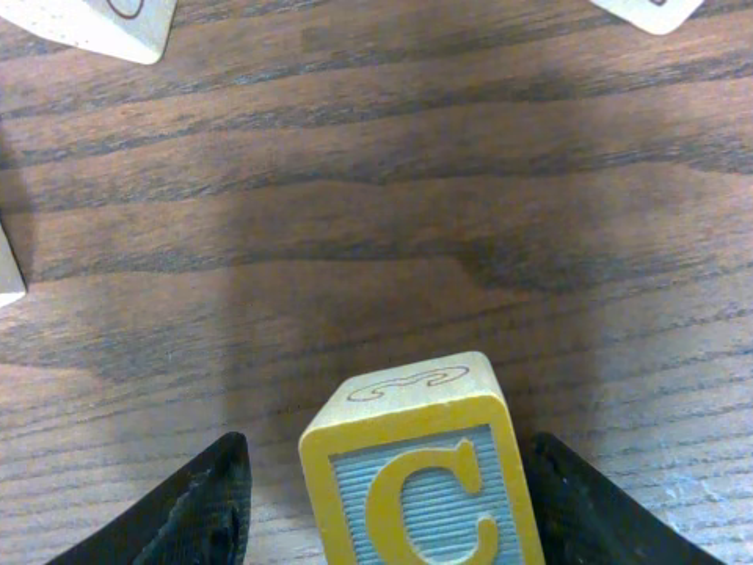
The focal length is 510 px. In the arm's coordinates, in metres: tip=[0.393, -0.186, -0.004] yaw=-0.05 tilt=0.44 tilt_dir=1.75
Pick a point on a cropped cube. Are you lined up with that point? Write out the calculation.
Cropped cube: pixel (118, 29)
Where the gripper would land: (376, 463)
Error right in the image ≈ -0.045 m
Error up in the image ≈ 0.078 m
Image right, in the arm's axes = (cos(yaw), sin(yaw)) = (cos(-0.05), sin(-0.05)) = (0.999, -0.050)
Image up, in the arm's axes = (-sin(yaw), cos(yaw)) = (0.050, 0.999)
Move = error right × image right + error up × image up = -0.045 × (0.999, -0.050) + 0.078 × (0.050, 0.999) = (-0.041, 0.080) m
Goal = tip + move = (0.393, -0.186) + (-0.041, 0.080) = (0.352, -0.106) m
Distance to move = √((-0.041)² + 0.080²) = 0.090 m
Lined up (within 0.02 m)? 0.090 ≥ 0.02, so no
